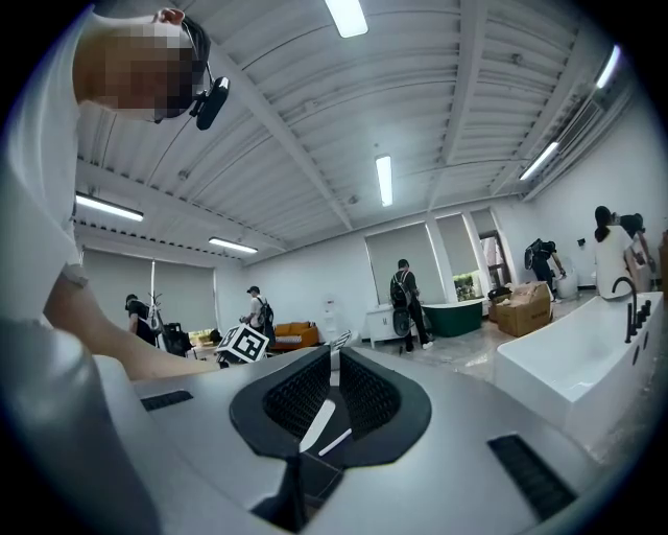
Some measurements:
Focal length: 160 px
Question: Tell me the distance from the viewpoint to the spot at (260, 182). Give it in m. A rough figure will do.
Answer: 1.9 m

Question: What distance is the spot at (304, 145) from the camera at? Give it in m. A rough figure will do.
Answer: 1.5 m

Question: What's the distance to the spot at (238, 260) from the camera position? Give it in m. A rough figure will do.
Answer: 4.7 m

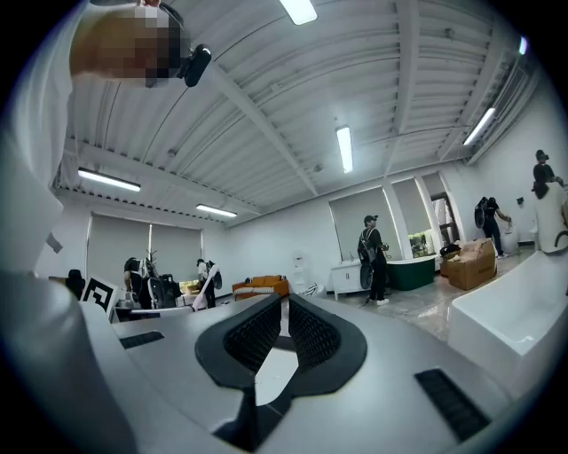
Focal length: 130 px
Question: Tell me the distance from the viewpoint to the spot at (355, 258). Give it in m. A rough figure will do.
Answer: 3.1 m

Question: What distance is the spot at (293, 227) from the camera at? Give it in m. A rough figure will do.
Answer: 3.9 m

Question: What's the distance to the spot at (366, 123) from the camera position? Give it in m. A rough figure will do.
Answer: 1.6 m

